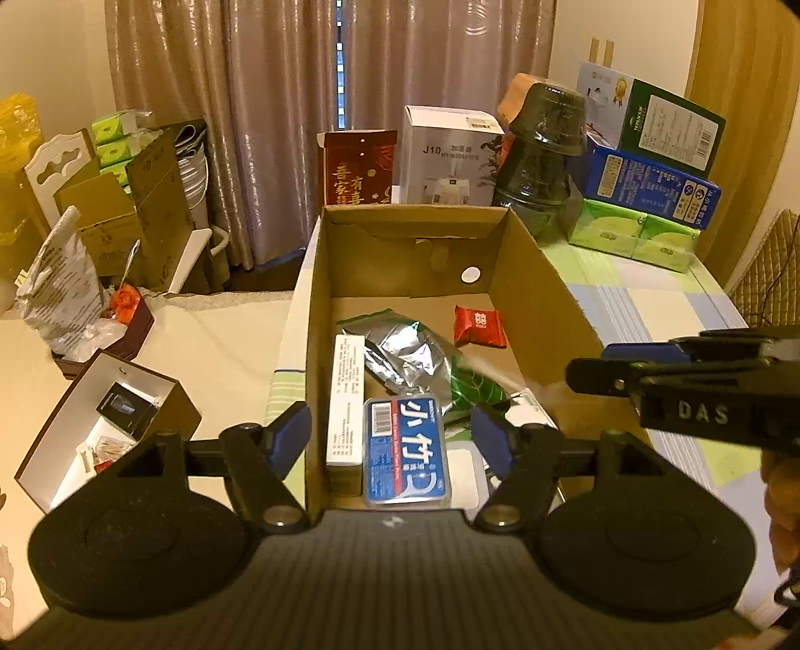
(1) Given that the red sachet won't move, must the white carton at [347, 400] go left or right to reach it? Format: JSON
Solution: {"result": "right"}
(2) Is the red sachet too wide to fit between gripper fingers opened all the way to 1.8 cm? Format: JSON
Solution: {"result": true}
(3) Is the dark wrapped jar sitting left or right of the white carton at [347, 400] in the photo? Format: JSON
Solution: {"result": "right"}
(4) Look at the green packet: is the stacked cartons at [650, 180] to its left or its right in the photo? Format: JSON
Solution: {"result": "right"}
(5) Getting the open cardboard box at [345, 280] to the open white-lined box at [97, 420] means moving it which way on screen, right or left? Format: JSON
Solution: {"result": "left"}
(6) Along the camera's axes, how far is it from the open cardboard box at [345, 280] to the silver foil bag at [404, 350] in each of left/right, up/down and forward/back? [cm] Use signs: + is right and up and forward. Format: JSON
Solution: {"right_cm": 6.8, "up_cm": -7.7, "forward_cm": -8.9}
